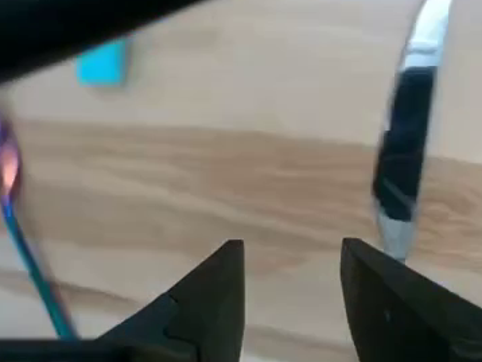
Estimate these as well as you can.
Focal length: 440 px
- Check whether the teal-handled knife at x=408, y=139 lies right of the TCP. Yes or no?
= Yes.
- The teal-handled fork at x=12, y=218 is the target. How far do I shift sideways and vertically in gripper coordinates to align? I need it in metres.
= left: 0.136; down: 0.037
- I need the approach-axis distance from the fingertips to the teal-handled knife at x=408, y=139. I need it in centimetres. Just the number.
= 8.6
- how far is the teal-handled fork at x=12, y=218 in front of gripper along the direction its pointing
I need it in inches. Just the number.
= 4.1
